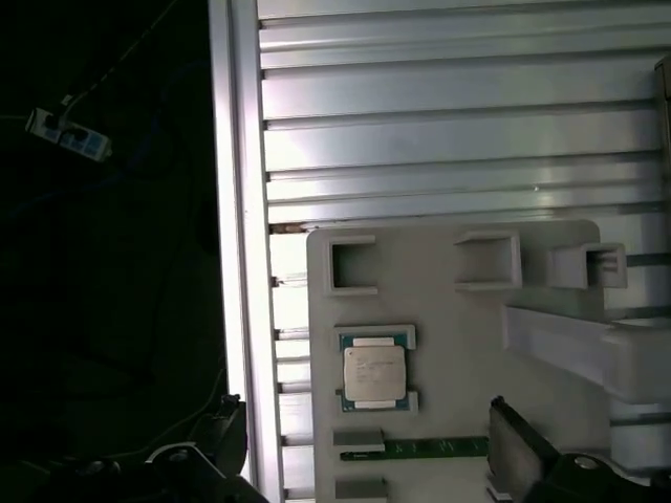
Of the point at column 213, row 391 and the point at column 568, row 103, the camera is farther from the point at column 213, row 391.
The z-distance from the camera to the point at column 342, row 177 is 31.4 cm.
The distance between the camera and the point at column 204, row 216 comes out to 112.5 cm.
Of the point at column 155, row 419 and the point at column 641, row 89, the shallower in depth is the point at column 641, row 89.
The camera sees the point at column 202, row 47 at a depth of 112.5 cm.
